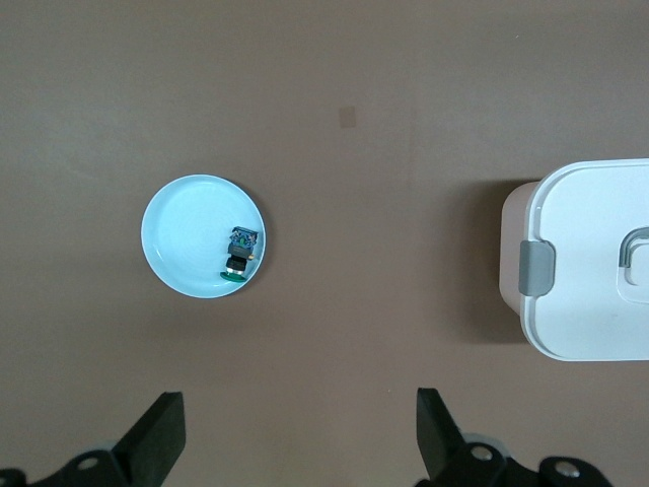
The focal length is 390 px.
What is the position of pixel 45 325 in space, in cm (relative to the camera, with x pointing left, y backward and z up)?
(45.1, -62.2, -12.3)

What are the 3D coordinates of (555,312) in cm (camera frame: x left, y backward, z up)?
(-26.5, -45.5, -7.6)

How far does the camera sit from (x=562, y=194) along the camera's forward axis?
434 millimetres

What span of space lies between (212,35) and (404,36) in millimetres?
273

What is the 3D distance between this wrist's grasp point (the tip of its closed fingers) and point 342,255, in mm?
442

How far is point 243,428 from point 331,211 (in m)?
0.385

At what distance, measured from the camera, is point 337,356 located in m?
0.626

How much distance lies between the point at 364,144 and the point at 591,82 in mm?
338

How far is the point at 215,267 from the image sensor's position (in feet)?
1.971

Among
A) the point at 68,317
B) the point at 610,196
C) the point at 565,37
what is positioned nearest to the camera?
the point at 610,196

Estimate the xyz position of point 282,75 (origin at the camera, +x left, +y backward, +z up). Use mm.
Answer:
(65, -563, 248)

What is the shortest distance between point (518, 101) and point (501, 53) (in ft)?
0.239

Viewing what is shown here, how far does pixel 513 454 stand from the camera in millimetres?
648

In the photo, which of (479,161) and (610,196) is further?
(479,161)

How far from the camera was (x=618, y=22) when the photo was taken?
1.804 feet

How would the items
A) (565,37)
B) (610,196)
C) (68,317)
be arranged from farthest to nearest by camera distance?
(68,317) > (565,37) > (610,196)

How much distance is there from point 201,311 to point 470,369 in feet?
1.434

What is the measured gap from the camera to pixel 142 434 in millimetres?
118

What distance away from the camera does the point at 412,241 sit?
1.962ft

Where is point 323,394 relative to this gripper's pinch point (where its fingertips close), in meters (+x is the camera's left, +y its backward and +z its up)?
(-0.004, -0.471, -0.175)

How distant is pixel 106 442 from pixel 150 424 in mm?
671

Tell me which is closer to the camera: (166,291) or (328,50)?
(328,50)

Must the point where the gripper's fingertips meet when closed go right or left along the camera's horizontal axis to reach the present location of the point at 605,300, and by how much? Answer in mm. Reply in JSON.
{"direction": "right", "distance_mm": 333}

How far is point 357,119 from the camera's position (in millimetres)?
571

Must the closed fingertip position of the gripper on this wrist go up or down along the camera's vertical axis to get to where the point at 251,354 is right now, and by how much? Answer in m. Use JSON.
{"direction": "down", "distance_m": 0.108}

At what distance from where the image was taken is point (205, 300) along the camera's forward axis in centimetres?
61.3

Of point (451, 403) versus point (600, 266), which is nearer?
point (600, 266)
